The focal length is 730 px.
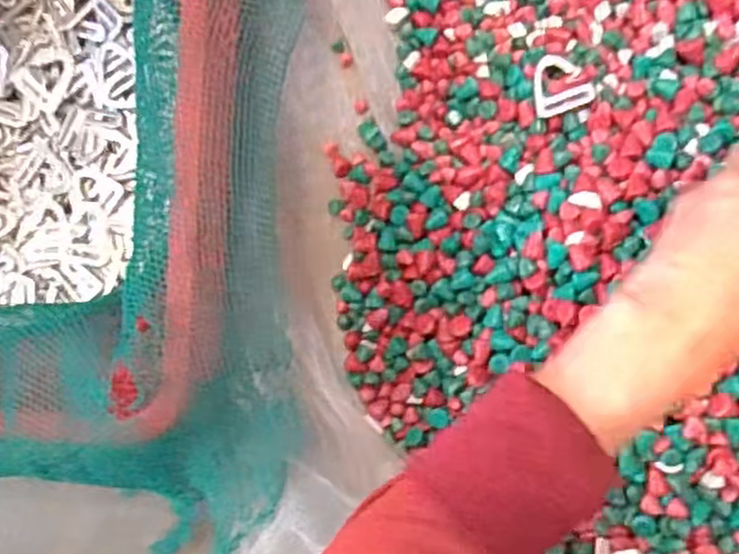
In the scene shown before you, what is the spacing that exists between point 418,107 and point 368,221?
0.280ft

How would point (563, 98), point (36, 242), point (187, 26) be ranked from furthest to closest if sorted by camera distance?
point (36, 242)
point (563, 98)
point (187, 26)

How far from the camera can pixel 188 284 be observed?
407 millimetres

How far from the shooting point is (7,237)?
1.765 ft

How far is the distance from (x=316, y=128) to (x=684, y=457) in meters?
0.321

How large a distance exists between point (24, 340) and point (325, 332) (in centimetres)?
18.7

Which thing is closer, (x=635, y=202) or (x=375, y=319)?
(x=635, y=202)

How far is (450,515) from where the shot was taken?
0.923 ft

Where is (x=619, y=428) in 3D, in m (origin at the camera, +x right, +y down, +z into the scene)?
(0.101, 0.061, 0.295)

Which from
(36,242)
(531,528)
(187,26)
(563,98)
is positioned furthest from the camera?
(36,242)

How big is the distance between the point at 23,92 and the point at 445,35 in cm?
31.0

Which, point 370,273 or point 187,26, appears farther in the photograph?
point 370,273

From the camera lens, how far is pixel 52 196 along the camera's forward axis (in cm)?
52.9

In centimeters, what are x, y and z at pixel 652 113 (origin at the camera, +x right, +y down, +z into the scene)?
(17.3, -10.0, 45.4)

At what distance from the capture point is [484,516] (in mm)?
281

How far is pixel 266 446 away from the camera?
428 mm

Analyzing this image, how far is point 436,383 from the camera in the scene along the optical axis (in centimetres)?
48.4

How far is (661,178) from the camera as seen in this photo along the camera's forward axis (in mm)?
434

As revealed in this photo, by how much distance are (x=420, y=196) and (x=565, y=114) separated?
106 millimetres

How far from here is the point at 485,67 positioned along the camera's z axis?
50.0 centimetres

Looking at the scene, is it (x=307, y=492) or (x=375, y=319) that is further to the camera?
(x=375, y=319)

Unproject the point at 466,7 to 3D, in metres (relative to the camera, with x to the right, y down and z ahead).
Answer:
(0.066, -0.182, 0.505)

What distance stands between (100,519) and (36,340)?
0.176 metres
